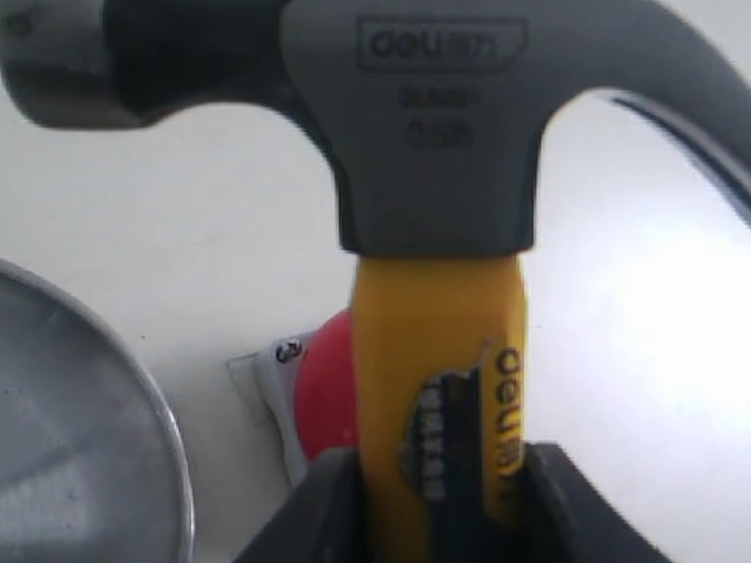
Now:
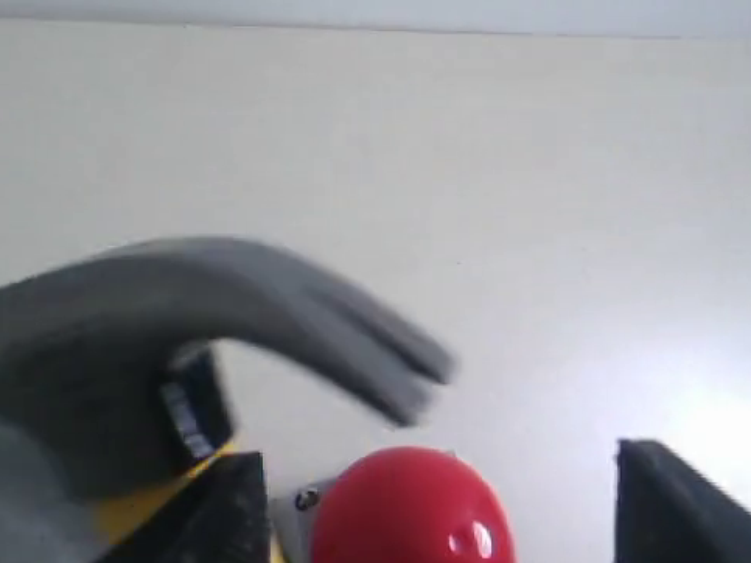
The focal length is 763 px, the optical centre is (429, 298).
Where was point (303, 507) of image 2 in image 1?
[284, 359]
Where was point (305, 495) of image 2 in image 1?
[286, 347]
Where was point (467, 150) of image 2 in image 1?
out of view
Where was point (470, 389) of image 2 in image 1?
hidden
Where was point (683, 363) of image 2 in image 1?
[678, 218]
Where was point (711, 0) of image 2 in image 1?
out of view
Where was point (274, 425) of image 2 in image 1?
[252, 284]
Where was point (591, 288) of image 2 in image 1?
[584, 140]
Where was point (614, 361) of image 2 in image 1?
[608, 217]
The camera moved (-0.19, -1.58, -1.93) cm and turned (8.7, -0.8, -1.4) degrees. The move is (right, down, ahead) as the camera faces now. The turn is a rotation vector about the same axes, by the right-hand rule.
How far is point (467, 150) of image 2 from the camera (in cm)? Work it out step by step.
Same point in image 1: out of view, so can't triangulate
Depth ≈ 49.9 cm
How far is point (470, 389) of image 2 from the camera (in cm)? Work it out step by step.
Same point in image 1: hidden, so can't triangulate
Depth ≈ 42.4 cm
